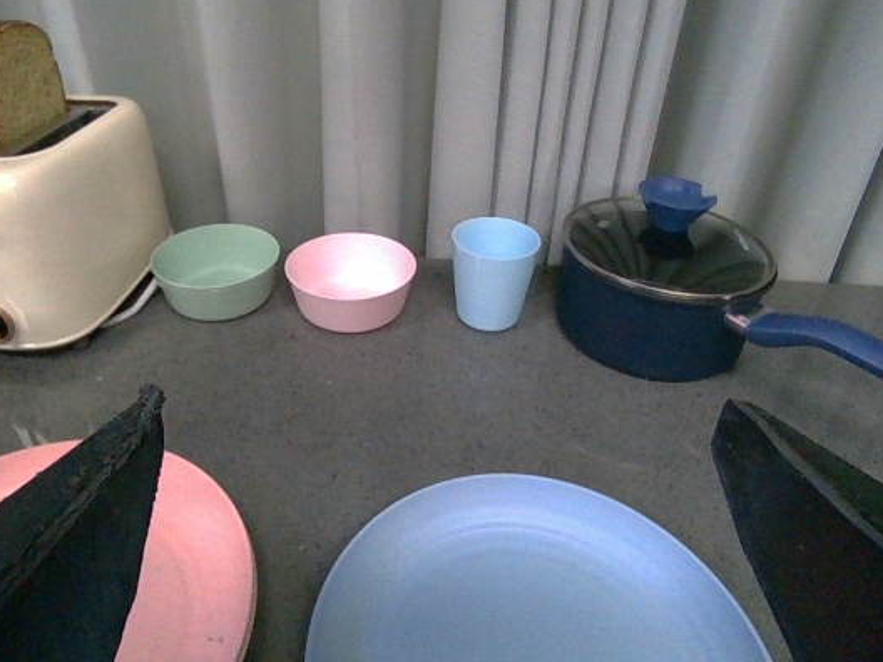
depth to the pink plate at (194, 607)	347 mm
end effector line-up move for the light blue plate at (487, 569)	right 53 mm / down 267 mm
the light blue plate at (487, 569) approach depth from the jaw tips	165 mm
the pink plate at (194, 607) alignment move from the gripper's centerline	left 105 mm / down 258 mm
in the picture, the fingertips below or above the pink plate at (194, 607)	above
